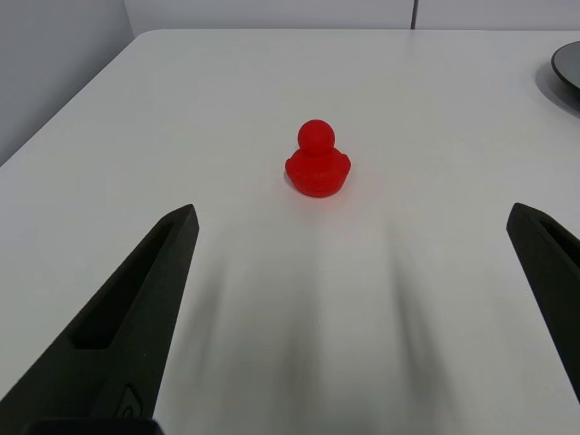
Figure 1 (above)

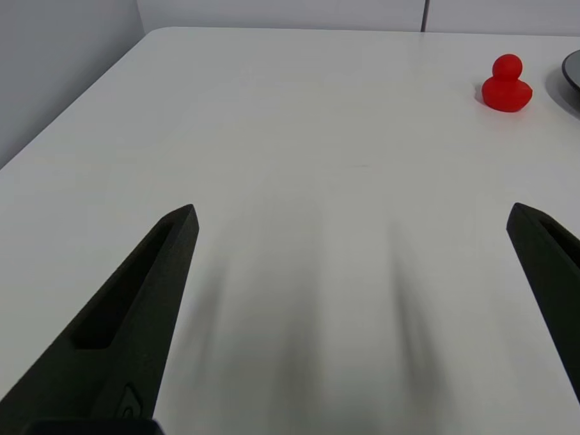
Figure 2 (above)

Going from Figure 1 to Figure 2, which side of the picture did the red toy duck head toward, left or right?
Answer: Right.
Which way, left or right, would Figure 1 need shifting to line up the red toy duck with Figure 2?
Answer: Right.
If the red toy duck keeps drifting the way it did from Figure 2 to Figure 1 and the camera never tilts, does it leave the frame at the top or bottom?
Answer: Bottom.
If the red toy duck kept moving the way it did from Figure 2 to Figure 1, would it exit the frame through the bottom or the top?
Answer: The bottom.
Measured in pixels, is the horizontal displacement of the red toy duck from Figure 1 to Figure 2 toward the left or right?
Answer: Right.
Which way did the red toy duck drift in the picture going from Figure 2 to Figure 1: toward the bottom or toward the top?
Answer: Toward the bottom.
